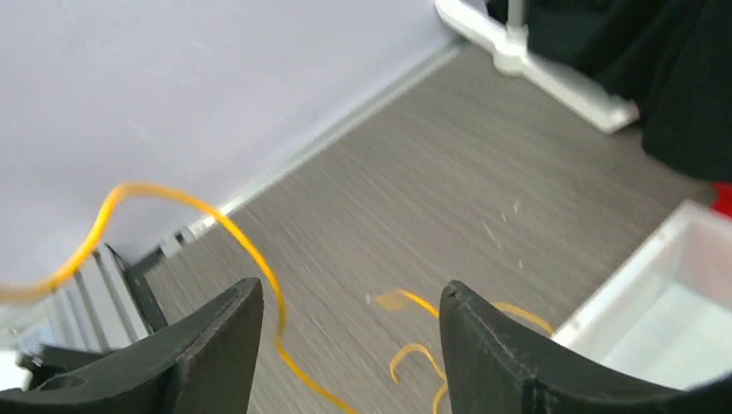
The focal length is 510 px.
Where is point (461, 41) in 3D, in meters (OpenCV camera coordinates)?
(0.135, -0.234, 0.729)

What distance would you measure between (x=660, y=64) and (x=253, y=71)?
0.44 metres

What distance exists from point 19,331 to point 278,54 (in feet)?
1.47

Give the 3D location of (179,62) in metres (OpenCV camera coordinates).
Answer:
(-0.211, -0.163, 0.575)

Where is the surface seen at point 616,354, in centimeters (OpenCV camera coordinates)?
(18.3, 10.8, 36.5)

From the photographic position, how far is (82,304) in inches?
22.14

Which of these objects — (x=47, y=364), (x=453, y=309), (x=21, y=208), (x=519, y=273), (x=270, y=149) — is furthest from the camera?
(x=270, y=149)

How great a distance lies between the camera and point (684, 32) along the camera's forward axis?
31.9cm

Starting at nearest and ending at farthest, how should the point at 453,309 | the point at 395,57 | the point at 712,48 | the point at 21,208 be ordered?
the point at 453,309
the point at 712,48
the point at 21,208
the point at 395,57

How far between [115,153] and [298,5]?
0.922 ft

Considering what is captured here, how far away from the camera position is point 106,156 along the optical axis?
57.6cm

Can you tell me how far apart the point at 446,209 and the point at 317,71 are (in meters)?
0.29

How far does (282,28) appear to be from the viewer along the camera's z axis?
627mm

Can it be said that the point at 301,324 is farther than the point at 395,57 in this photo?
No

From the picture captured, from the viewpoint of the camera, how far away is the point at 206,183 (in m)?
0.67

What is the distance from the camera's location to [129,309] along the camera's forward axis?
0.54m

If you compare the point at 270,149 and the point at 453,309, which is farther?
the point at 270,149

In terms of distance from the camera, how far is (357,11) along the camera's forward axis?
0.68m

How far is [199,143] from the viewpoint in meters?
0.64

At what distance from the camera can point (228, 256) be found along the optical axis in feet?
1.81

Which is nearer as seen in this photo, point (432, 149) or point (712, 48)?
point (712, 48)

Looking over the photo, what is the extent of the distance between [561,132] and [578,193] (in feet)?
0.28
